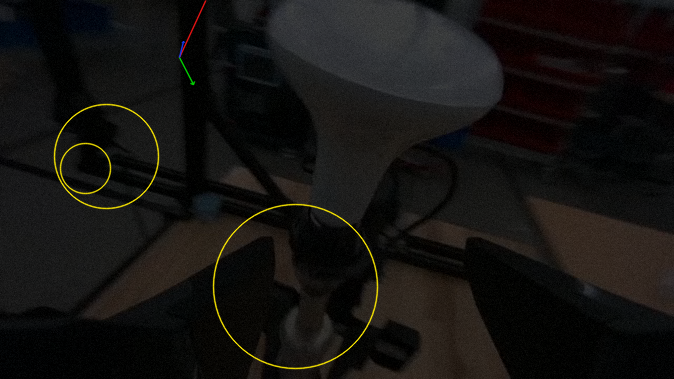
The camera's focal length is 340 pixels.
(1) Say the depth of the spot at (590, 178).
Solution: 302.5 centimeters
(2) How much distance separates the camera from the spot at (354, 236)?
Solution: 19.3 centimeters
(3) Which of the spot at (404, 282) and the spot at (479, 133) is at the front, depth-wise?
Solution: the spot at (404, 282)
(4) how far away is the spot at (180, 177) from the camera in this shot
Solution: 68.9 centimeters
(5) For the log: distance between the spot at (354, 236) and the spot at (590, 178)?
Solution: 362.1 centimeters
